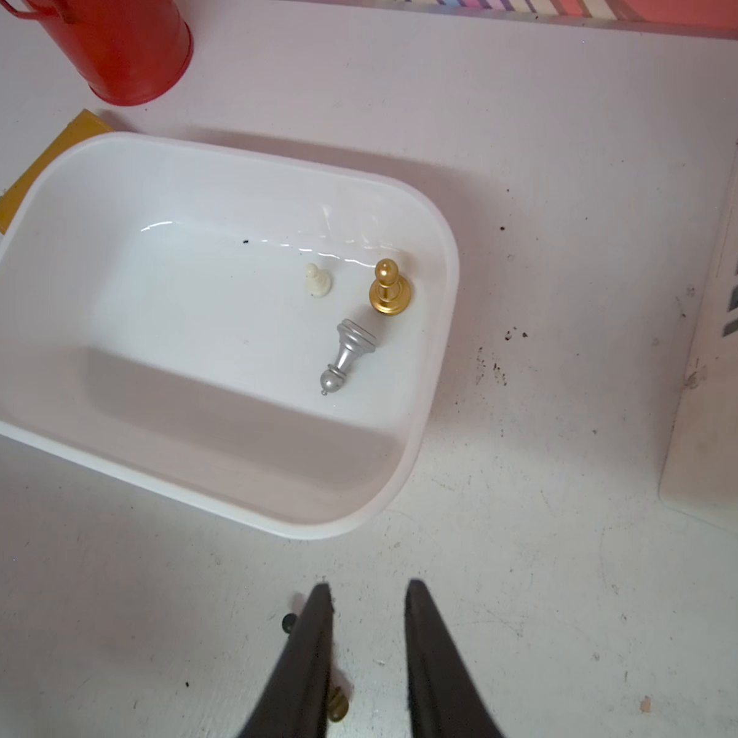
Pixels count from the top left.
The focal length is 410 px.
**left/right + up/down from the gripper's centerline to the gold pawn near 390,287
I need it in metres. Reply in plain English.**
0.010 m right and 0.018 m up to line up with the gold pawn near 390,287.

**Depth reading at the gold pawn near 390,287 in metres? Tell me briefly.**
0.245 m from the camera.

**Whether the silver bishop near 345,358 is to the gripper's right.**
no

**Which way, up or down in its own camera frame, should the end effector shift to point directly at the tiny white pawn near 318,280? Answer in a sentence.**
Move up in the image.

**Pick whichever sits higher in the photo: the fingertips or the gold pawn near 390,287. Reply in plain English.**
The gold pawn near 390,287 is higher in the photo.

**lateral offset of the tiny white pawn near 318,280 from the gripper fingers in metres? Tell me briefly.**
Roughly 0.036 m left for the tiny white pawn near 318,280.

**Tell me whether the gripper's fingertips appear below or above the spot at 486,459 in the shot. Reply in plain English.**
The gripper's fingertips appear below the spot at 486,459 in the shot.

